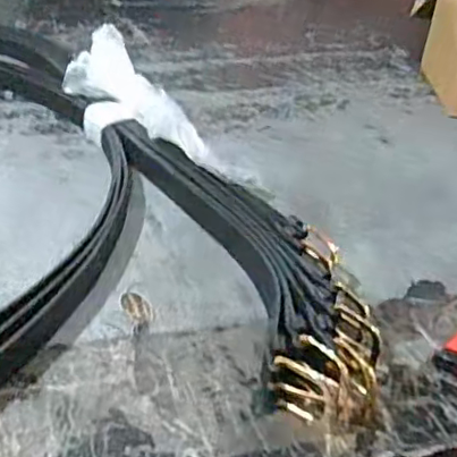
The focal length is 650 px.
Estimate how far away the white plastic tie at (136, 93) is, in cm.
70.8
